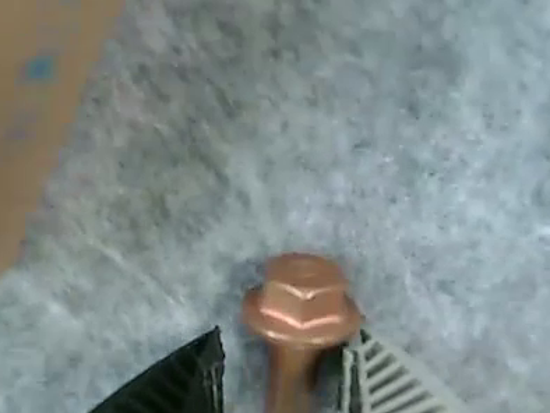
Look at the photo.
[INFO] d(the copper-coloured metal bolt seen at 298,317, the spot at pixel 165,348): 3.6 centimeters
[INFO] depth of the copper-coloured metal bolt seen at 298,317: 10.3 centimeters
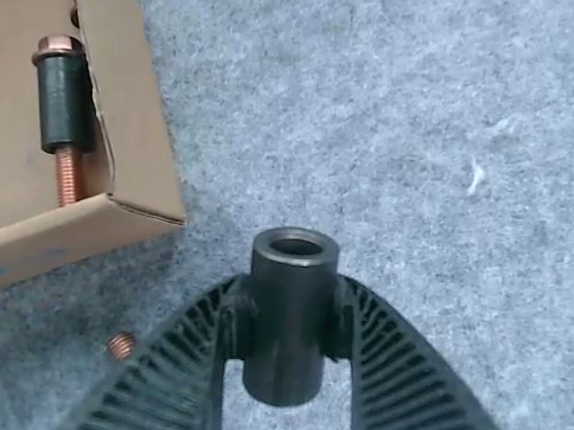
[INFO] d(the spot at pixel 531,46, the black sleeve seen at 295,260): 12.6 centimeters
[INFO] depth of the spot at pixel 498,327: 17.2 centimeters
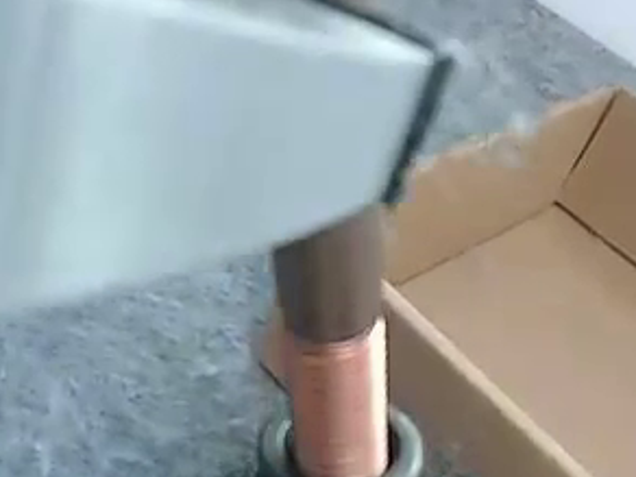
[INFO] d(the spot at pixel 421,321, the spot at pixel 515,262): 11.9 centimeters
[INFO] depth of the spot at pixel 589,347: 30.4 centimeters
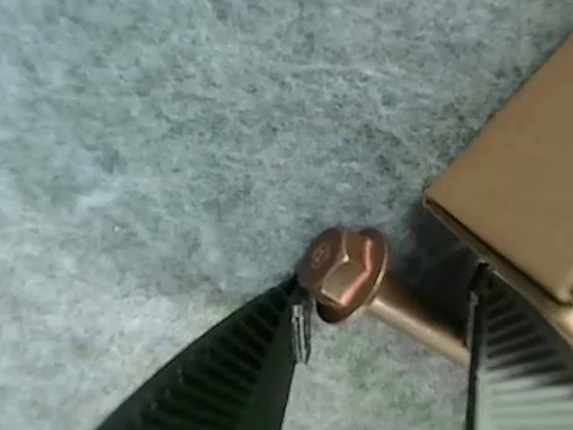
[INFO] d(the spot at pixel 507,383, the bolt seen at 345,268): 3.5 centimeters
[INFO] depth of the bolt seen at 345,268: 10.7 centimeters
